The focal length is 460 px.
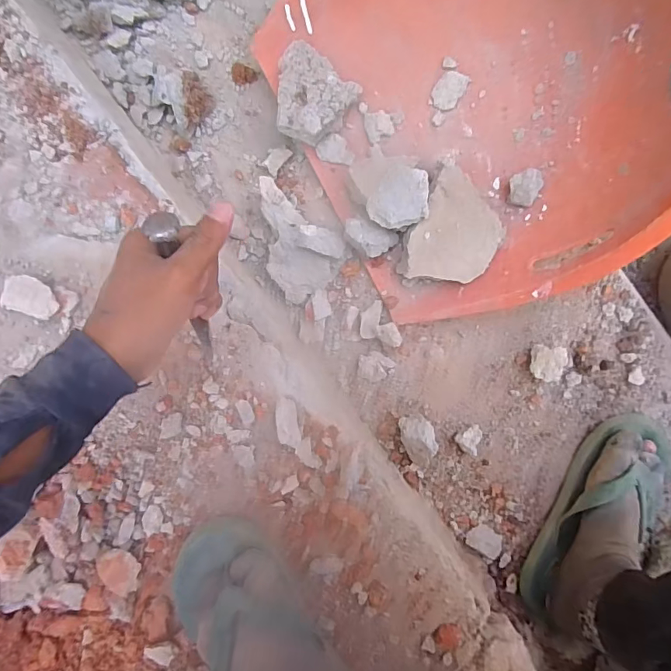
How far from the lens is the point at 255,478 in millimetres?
442

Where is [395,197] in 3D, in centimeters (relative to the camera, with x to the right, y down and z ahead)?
(6.7, -15.4, 51.0)

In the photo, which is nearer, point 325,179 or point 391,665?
point 391,665

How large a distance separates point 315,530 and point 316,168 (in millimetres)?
409

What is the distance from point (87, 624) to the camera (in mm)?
454

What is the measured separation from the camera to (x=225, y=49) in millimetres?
571

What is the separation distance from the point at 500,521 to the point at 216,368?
1.296 feet

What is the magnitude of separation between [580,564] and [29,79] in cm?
77.9

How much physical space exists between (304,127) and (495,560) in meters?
0.557

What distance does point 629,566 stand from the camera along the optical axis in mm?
472

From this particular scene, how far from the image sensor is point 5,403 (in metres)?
0.232

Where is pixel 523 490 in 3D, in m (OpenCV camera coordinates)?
(0.232, 0.191, 0.569)

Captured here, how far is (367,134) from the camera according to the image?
54.4cm

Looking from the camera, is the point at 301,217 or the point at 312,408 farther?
the point at 301,217

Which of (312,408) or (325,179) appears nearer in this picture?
(312,408)

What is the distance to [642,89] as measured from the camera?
50.9cm

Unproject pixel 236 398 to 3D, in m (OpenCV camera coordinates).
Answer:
(-0.095, 0.060, 0.439)

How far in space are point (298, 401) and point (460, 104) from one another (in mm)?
395

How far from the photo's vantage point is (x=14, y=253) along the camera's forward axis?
453mm

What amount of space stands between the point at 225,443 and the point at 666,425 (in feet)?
1.731

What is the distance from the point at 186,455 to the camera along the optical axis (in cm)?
44.5
